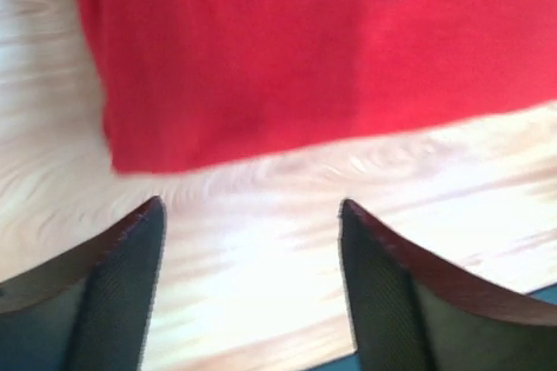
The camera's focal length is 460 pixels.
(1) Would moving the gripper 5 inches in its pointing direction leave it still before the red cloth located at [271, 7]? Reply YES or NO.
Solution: NO
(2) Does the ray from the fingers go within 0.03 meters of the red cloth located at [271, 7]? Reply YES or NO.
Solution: NO
